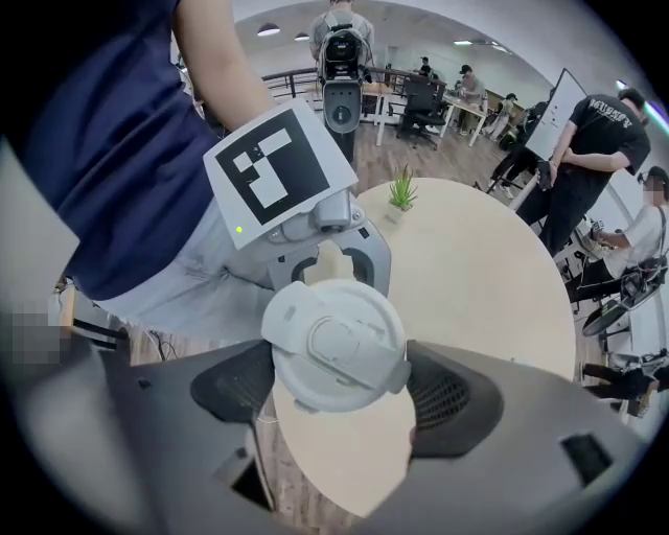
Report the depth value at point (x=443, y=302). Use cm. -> 27.8 cm
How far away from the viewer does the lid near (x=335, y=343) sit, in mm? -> 73 mm
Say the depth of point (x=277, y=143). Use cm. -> 7.1 cm
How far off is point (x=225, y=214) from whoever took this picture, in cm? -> 8.3 cm
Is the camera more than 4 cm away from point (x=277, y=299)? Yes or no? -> Yes
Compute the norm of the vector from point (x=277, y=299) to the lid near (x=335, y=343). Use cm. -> 3.9 cm
